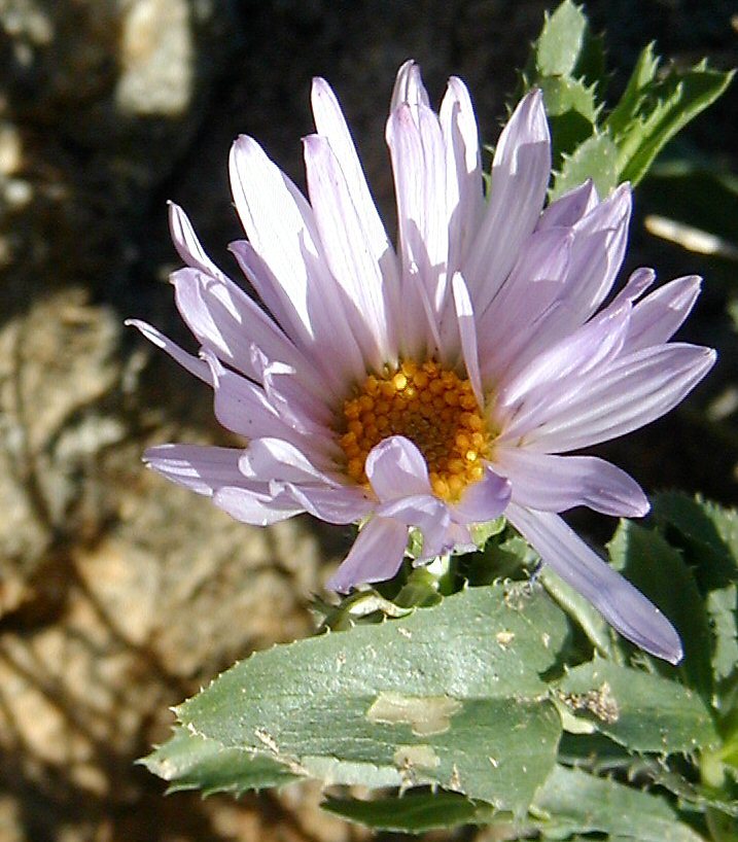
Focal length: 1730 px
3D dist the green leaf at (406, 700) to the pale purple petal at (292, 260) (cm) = 4.2
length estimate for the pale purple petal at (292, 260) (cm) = 2.5
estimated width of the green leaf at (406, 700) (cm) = 1.5
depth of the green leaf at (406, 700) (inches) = 6.0
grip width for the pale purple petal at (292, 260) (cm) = 0.6
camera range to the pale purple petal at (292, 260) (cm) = 16.3
